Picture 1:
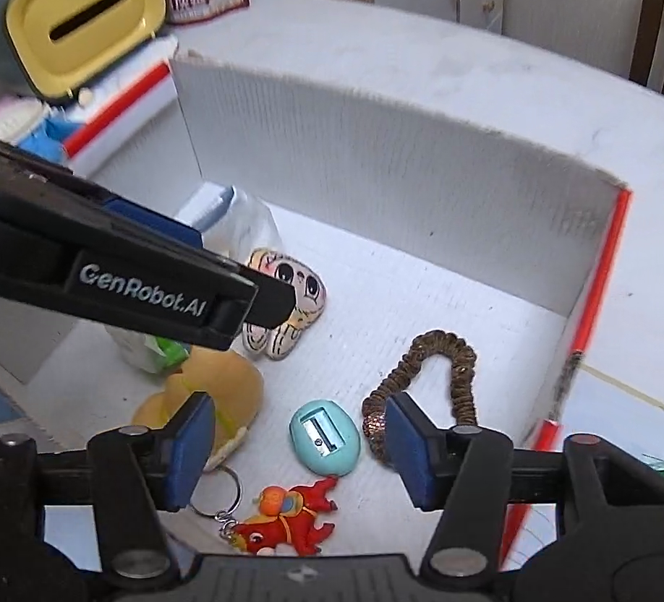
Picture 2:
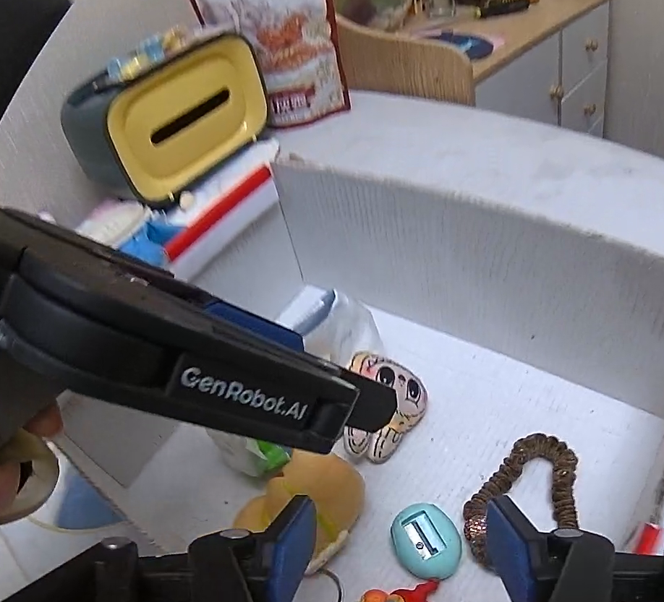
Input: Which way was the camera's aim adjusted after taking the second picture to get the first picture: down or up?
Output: Down
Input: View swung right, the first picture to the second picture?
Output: No
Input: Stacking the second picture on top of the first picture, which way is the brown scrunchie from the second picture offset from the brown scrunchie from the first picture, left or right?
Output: Right
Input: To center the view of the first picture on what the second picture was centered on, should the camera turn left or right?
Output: Left
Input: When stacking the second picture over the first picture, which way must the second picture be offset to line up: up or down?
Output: Up
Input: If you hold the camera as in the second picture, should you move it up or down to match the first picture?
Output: Down
